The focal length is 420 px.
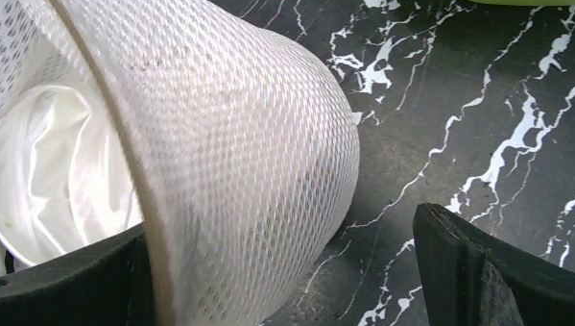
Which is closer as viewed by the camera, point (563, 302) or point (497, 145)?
point (563, 302)

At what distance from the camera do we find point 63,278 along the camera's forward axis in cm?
8.1

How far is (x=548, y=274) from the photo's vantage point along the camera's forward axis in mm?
76

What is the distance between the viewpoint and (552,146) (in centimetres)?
24.6

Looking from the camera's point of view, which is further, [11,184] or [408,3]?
[408,3]

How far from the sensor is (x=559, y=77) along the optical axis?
0.248m

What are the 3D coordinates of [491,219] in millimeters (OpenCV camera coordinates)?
(128, 36, 250)

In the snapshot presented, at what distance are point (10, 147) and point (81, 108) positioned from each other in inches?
1.29

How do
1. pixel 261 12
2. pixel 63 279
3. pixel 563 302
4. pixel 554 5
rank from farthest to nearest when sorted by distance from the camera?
pixel 261 12, pixel 554 5, pixel 63 279, pixel 563 302

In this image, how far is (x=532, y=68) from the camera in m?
0.251

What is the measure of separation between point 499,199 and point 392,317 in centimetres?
10.1

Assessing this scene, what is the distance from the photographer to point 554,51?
9.82 inches

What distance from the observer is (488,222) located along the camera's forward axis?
250mm

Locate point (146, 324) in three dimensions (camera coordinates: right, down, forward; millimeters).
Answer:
(-35, 40, 106)

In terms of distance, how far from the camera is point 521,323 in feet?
0.223

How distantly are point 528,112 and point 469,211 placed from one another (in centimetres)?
7.3

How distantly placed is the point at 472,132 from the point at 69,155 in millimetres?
224

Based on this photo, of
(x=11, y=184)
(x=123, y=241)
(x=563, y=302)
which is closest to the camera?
(x=563, y=302)

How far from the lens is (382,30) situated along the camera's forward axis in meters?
0.270

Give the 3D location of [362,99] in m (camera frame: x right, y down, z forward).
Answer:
(0.049, -0.041, 0.270)

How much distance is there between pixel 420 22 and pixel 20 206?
0.795 feet

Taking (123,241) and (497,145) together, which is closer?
(123,241)

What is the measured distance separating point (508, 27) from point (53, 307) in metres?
0.281
